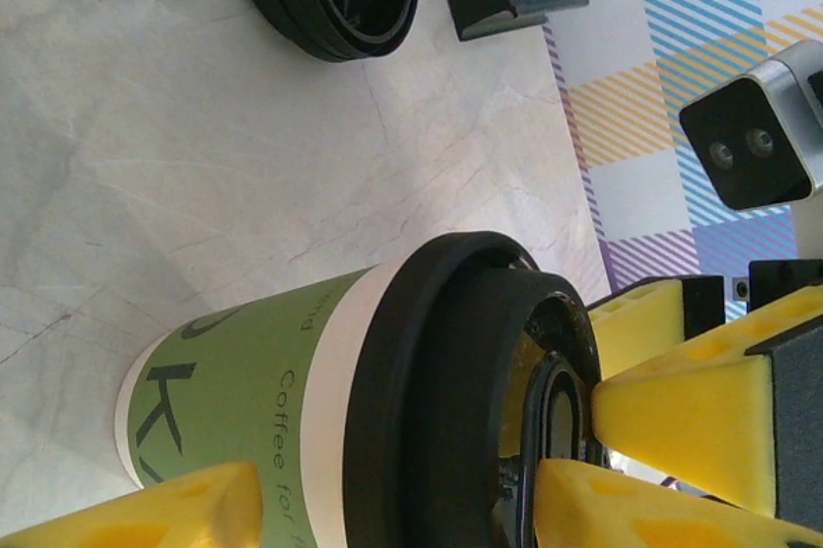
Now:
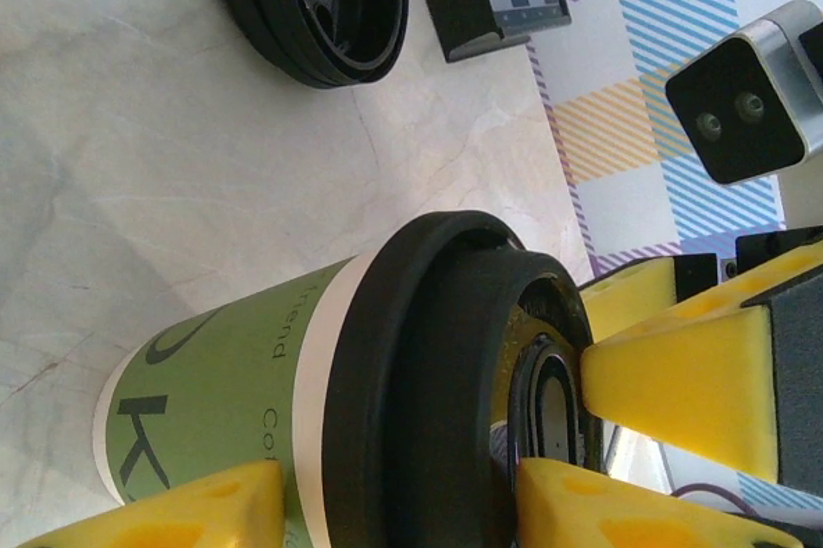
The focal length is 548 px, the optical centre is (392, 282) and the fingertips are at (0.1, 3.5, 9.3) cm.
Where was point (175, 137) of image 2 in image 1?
[187, 103]
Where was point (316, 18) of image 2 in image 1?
out of view
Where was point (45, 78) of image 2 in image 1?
[62, 42]
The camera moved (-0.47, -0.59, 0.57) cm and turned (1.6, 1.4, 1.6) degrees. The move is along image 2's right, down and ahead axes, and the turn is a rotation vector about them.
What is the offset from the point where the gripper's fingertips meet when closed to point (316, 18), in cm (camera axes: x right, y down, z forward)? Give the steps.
In image 1: out of view, so can't triangulate
Depth ≈ 20.2 cm
Right of the camera = (x - centre x) × depth / focal length = (316 - 392) × 20.2 / 548 = -2.8 cm
Down from the camera = (y - centre y) × depth / focal length = (18 - 282) × 20.2 / 548 = -9.7 cm
Offset = (right, down, depth) - fingertips = (-2.8, -9.7, 20.2) - (0.1, 3.5, 9.3) = (-2.9, -13.2, 10.9) cm
Would closing now pinch that exact spot? no
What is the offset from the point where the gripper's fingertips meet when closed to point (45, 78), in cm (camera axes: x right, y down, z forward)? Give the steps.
In image 1: (62, 42)
Lens distortion: small
With the camera's turn undone = (62, 42) rotated by (-1.6, -1.4, -1.6) degrees = (41, 66)
Parallax in y = 66 - 78 = -12 px
Pixels from centre = 66 - 282 = -216 px
Depth = (focal length × move down - pixels from centre × move ahead) / parallax = (548 × (-0.59) - (-216) × 0.57) / (-12) = (-323.32 - (-123.12)) / (-12) = -200.2 / (-12) = 16.7 cm
Right of the camera ≈ -10.7 cm
Down from the camera ≈ -6.3 cm
Offset = (right, down, depth) - fingertips = (-10.7, -6.3, 16.7) - (0.1, 3.5, 9.3) = (-10.8, -9.8, 7.4) cm
Would closing now pinch that exact spot? no
